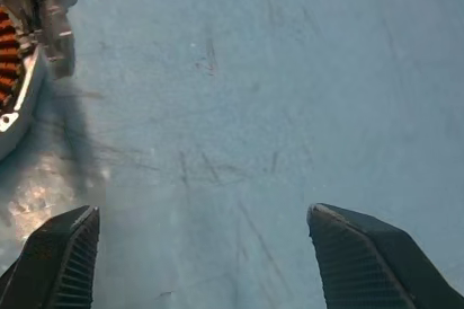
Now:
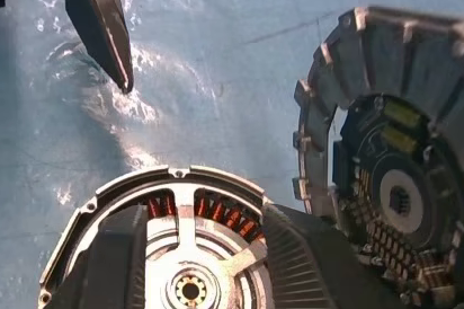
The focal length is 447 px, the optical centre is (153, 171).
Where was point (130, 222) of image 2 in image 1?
on the gripper
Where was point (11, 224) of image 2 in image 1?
out of view
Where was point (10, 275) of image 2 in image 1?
out of view
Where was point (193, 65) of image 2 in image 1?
out of view
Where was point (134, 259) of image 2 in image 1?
on the gripper
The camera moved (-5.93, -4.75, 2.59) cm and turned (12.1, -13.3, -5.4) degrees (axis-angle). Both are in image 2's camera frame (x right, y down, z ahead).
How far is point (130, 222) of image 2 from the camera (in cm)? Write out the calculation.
Same point in image 1: it moves with the camera, so can't triangulate
Estimated depth ≈ 8.8 cm
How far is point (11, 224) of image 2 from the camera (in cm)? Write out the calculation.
Same point in image 1: out of view, so can't triangulate
Estimated depth ≈ 18.7 cm
